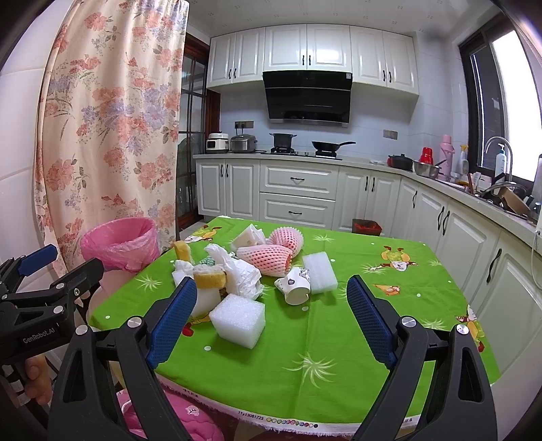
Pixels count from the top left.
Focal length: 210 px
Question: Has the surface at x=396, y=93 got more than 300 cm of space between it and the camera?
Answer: no

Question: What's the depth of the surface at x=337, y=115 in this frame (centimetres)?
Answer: ~194.5 cm

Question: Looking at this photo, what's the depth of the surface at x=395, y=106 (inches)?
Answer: ~70.7 in

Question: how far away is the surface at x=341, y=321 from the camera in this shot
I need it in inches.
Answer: ~12.9 in

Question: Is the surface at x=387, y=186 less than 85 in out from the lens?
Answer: yes

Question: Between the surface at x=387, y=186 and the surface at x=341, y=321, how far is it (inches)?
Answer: ~66.7 in

